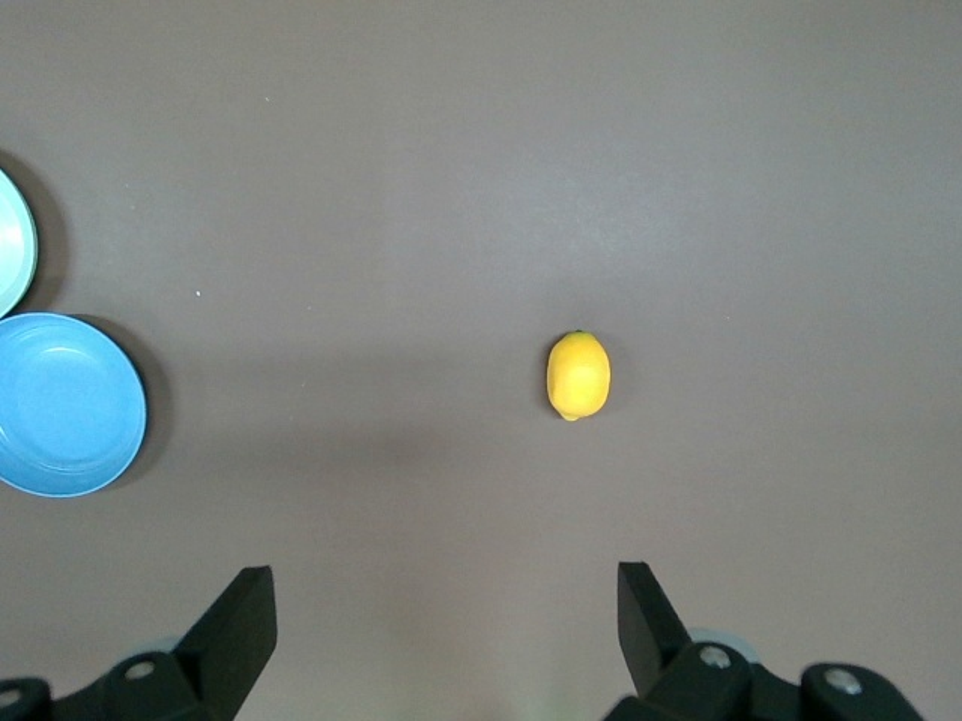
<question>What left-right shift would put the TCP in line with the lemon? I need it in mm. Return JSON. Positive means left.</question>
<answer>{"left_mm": -106}</answer>
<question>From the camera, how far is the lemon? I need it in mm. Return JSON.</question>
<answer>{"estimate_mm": 566}</answer>
